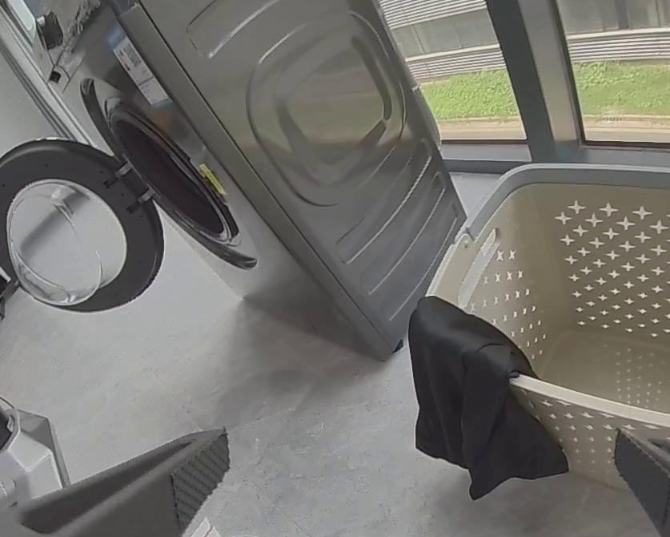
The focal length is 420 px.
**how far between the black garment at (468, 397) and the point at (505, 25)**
63.8 centimeters

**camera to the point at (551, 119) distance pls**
71.9 centimeters

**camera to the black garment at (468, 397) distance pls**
35.5 centimeters

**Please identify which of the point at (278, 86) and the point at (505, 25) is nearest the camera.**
the point at (278, 86)

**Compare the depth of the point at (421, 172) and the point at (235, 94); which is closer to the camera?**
the point at (235, 94)

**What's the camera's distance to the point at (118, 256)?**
96.6 centimeters

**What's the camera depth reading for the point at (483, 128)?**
101.9 centimeters

